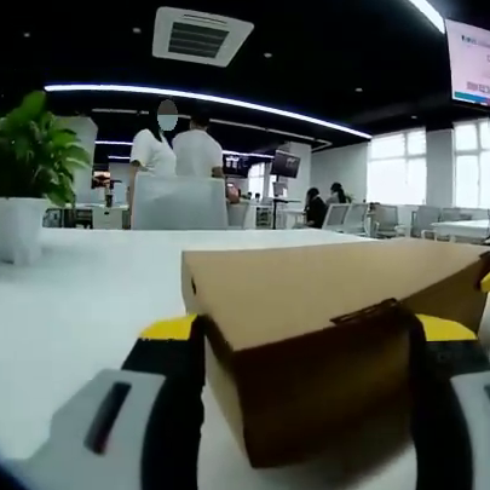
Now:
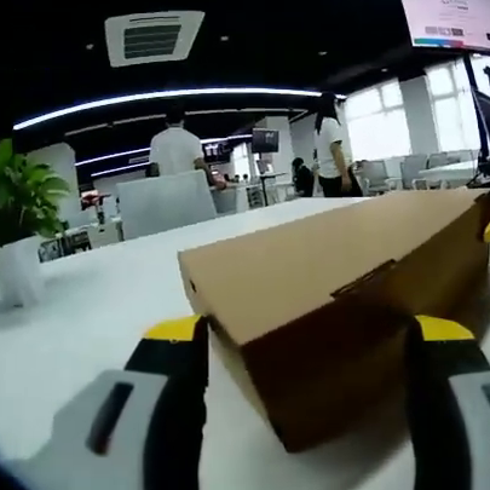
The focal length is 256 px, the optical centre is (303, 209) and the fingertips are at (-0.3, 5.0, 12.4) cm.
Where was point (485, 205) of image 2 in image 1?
[489, 261]
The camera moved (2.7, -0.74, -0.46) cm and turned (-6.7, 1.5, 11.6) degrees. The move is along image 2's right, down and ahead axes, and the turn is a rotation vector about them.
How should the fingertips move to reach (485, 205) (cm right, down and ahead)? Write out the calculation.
In image 1: (489, 261)
Lens distortion: too large to triangulate
Depth ≈ 21.4 cm
Right of the camera ≈ 18.8 cm
Down from the camera ≈ -0.5 cm
Offset = (right, down, depth) − fingertips = (18.8, -0.5, 21.4) − (-0.3, 5.0, 12.4) = (19.1, -5.5, 9.0) cm
Between the fingers? no
